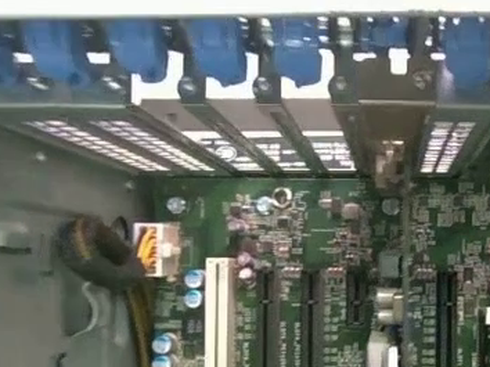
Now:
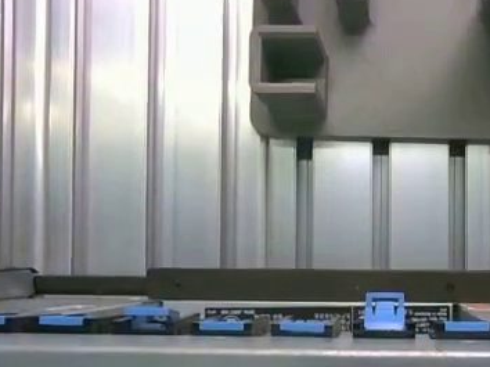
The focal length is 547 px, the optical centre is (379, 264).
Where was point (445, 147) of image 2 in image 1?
out of view
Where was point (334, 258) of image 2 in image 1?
hidden
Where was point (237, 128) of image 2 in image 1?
out of view
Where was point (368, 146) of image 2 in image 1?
out of view
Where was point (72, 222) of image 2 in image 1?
hidden
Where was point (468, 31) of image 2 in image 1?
out of view
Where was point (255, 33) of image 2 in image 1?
out of view
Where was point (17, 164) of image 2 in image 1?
out of view
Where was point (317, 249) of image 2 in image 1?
hidden
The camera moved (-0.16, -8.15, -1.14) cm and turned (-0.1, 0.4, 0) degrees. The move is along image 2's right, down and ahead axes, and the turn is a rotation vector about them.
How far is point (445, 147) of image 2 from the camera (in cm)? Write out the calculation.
Match in image 1: out of view, so can't triangulate
Depth ≈ 28.3 cm
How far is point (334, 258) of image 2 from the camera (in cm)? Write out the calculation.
Match in image 1: hidden, so can't triangulate
Depth ≈ 28.2 cm
